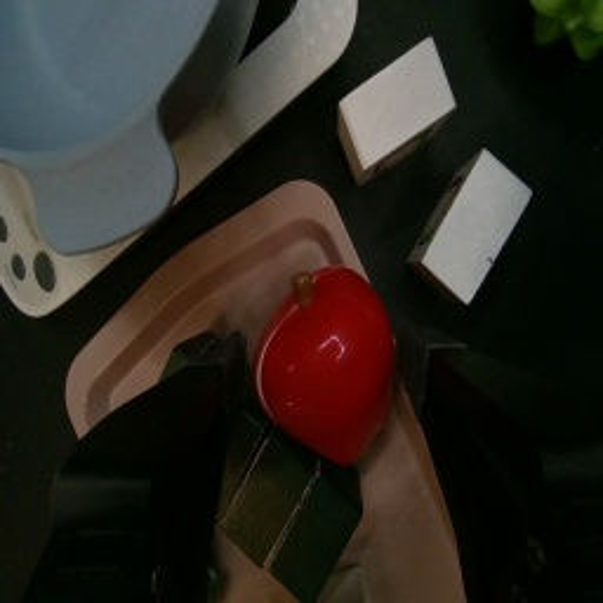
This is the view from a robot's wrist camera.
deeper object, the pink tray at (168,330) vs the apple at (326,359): The pink tray.
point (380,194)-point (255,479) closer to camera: Point (255,479).
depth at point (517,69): 0.15 metres.
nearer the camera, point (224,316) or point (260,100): Point (260,100).
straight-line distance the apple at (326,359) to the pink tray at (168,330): 0.09 metres.
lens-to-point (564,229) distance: 0.15 metres.
